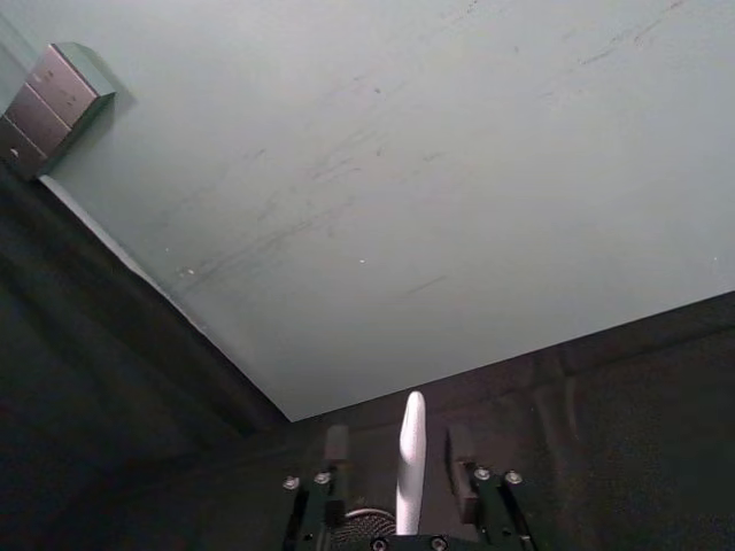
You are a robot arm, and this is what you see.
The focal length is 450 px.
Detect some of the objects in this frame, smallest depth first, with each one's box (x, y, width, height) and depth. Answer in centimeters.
1. metal block: [6, 84, 65, 72], 70.7 cm
2. black curtain: [0, 165, 286, 385], 85.5 cm

